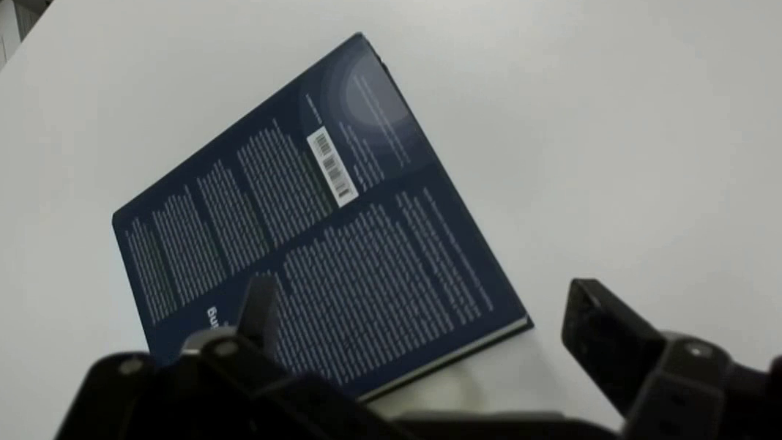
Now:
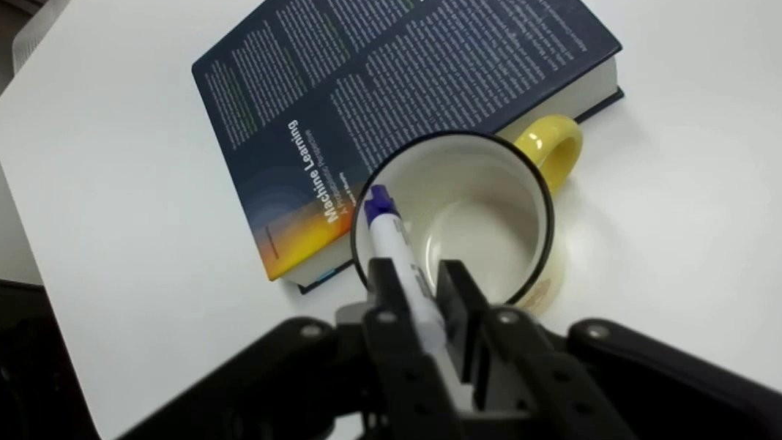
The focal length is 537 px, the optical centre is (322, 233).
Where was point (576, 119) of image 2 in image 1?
[488, 344]
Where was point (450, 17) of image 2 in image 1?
[367, 234]
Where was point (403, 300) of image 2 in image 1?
on the gripper
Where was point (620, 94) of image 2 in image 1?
[530, 325]
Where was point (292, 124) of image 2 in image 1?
[211, 311]
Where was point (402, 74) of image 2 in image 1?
[318, 285]
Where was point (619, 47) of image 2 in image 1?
[523, 315]
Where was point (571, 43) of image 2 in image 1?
[479, 298]
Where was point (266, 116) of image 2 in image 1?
[186, 296]
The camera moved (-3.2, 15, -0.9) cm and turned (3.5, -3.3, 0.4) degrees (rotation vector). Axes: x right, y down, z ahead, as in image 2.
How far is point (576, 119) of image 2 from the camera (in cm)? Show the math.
Same point in image 1: (488, 344)
Lens distortion: small
Corrected for the turn = (488, 344) rotated by (-3.5, 3.3, -0.4) degrees = (526, 380)
Disparity in y = 380 - 119 = 261 px
Pixels from centre = 380 - 233 = 147 px
Depth = (focal length · move down - pixels from centre · move ahead) / disparity = (537 · 15 - 147 · (-0.9)) / 261 = (8055 - (-132.3)) / 261 = 8187.3 / 261 = 31.4 cm
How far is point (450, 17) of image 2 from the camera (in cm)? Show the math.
Same point in image 1: (367, 234)
Lens distortion: small
Corrected for the turn = (367, 234) rotated by (-3.5, 3.3, -0.4) degrees = (399, 267)
Disparity in y = 267 - 17 = 250 px
Pixels from centre = 267 - 233 = 34 px
Depth = (focal length · move down - pixels from centre · move ahead) / disparity = (537 · 15 - 34 · (-0.9)) / 250 = (8055 - (-30.6)) / 250 = 8085.6 / 250 = 32.3 cm
